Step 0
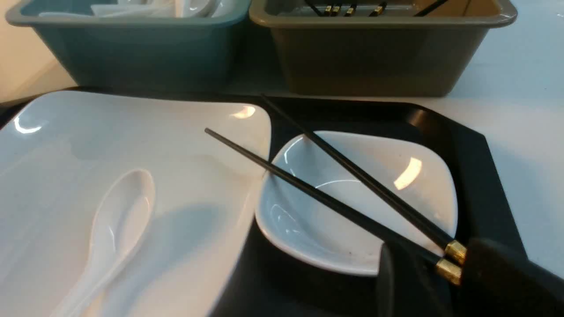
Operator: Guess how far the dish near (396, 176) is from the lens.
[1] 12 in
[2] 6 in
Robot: 1
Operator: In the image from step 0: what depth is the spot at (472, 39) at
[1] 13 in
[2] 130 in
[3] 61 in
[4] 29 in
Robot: 1
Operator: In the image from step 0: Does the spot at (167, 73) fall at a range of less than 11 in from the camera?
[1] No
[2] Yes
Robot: 1
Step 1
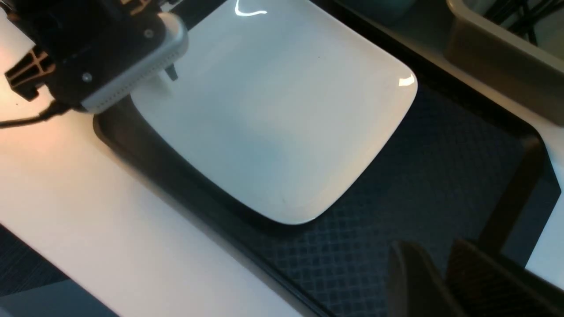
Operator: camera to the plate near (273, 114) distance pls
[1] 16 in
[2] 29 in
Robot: 1
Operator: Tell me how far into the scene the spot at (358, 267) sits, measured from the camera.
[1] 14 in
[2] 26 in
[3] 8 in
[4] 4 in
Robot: 1
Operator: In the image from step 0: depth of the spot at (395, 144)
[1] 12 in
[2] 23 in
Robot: 1
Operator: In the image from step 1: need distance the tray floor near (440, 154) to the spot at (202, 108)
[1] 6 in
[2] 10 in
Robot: 2
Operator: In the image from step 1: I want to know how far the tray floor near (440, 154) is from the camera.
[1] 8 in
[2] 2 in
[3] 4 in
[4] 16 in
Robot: 4
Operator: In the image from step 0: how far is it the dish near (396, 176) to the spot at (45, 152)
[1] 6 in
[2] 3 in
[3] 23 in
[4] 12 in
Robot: 4
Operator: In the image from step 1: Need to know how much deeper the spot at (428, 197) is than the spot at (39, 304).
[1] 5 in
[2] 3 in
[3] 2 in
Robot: 3
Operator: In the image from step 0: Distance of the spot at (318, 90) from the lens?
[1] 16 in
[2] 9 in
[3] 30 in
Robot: 1
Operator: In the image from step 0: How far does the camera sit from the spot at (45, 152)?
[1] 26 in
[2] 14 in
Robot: 2
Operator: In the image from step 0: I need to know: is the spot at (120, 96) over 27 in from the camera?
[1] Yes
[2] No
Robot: 2
